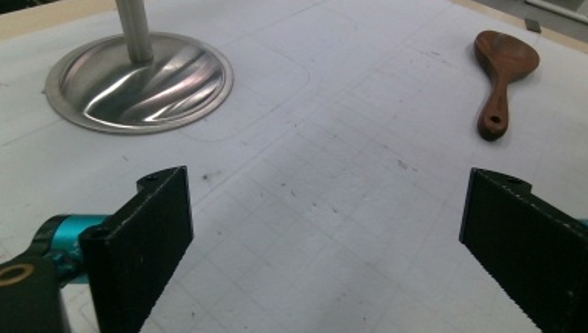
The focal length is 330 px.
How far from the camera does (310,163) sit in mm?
244

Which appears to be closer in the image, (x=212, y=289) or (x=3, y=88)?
(x=212, y=289)

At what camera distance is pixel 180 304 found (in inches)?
6.57

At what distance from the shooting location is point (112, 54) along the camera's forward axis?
28.7cm

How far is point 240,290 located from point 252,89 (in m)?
0.179

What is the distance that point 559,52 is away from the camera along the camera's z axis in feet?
1.424

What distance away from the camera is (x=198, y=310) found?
0.545 ft

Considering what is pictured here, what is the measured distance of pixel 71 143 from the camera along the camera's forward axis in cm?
22.7

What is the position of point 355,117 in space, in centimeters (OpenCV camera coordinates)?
(5.3, -4.2, 28.6)

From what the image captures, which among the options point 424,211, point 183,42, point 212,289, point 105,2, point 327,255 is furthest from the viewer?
point 105,2

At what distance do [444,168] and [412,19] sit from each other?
0.890 ft

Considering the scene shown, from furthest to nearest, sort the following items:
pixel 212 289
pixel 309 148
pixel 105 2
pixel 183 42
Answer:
1. pixel 105 2
2. pixel 183 42
3. pixel 309 148
4. pixel 212 289

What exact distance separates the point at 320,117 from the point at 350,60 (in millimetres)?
105

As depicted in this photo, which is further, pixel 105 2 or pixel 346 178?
pixel 105 2

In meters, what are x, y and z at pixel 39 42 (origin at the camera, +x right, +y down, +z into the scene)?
(-0.233, -0.114, 0.300)

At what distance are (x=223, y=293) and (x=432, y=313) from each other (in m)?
0.114

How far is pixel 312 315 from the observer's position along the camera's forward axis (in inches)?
6.78

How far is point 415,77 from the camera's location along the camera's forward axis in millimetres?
343

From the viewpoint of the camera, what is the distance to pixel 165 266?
0.081 metres

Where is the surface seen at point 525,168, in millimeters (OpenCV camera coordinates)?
(191, 1, 272)

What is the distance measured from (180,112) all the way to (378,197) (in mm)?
162

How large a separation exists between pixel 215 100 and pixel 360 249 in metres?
0.164

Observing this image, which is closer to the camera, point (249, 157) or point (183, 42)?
point (249, 157)
